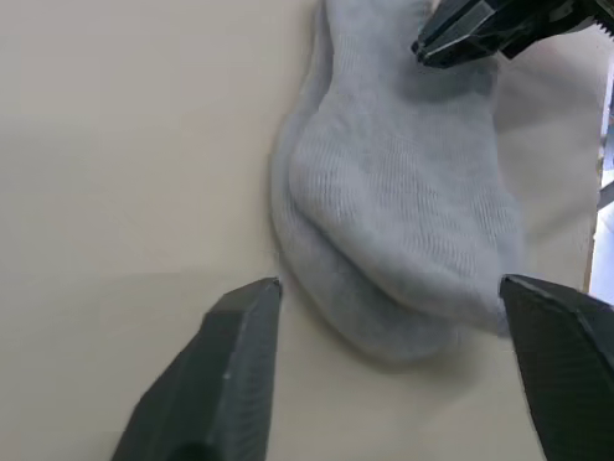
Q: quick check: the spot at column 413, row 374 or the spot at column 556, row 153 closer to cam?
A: spot at column 413, row 374
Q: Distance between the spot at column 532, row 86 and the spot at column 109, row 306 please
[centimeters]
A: 24.1
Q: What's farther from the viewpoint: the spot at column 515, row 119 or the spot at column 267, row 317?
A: spot at column 515, row 119
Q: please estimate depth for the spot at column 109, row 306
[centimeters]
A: 11.5
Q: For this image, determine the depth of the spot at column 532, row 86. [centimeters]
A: 25.9
